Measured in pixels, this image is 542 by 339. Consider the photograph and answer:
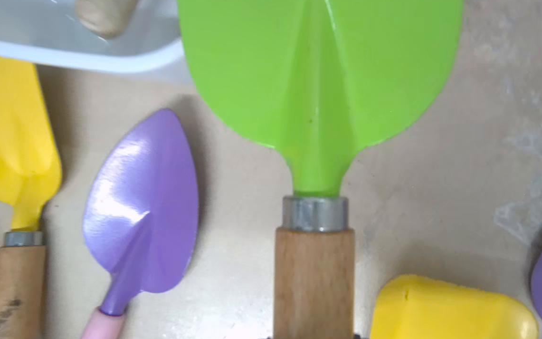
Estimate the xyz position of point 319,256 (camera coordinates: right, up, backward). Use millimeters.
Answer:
(12, -20, -78)

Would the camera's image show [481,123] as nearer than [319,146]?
No

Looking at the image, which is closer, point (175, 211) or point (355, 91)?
point (355, 91)

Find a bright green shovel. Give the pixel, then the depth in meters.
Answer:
[321,19], 0.085 meters

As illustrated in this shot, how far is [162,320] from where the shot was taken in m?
0.204

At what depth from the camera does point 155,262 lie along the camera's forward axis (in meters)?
0.201

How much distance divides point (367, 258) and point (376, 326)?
0.111ft

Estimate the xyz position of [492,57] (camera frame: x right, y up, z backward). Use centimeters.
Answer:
(12.0, 5.7, -16.1)

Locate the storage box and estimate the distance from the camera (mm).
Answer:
(11, 24), 181 mm

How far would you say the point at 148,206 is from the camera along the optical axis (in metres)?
0.203

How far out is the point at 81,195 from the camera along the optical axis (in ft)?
0.729

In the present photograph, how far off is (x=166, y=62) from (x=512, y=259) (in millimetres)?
188

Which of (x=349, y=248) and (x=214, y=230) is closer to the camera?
(x=349, y=248)

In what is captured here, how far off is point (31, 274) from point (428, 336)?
230mm

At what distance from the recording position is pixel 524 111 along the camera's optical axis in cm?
15.5

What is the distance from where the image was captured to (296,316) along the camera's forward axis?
3.06 inches

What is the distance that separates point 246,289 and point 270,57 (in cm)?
13.9

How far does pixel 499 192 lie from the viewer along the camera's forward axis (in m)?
0.157

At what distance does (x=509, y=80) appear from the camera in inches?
6.22
